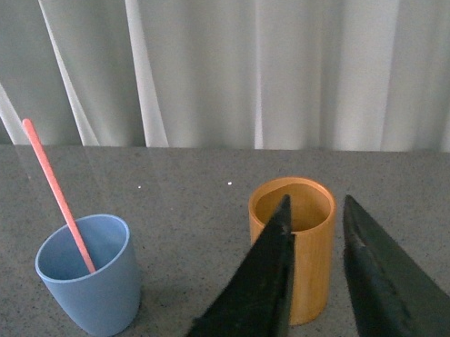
Prompt: how far do my fingers have to go to hit the cup seen at (100,300), each way
A rough figure will do.
Response: 7 inches to the left, 9 inches down, 5 inches forward

